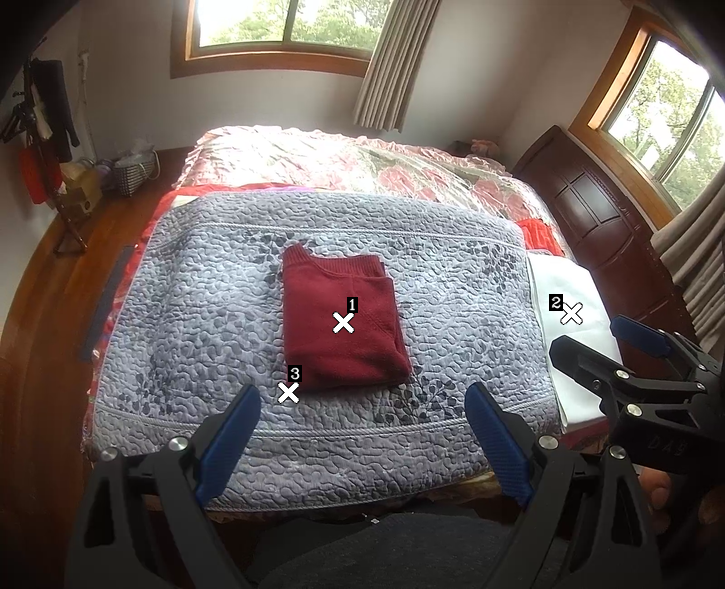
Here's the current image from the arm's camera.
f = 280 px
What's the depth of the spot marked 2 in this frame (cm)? 73.7 cm
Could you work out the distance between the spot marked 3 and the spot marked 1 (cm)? 16.0 cm
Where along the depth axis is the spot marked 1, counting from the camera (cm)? 50.8 cm
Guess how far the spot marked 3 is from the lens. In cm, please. 46.3 cm
